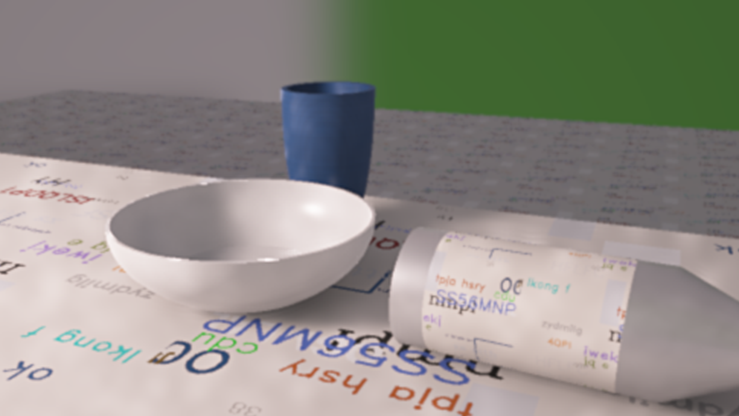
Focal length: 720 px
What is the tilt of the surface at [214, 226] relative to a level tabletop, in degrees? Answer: 45
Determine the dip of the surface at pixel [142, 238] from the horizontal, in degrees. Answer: 54
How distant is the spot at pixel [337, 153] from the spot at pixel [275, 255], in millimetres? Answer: 77
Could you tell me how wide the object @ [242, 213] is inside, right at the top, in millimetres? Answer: 143
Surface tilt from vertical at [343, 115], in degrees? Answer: 1
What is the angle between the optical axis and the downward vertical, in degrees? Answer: 73
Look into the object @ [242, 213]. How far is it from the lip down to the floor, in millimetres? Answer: 36
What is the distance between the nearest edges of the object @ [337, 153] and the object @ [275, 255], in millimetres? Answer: 7
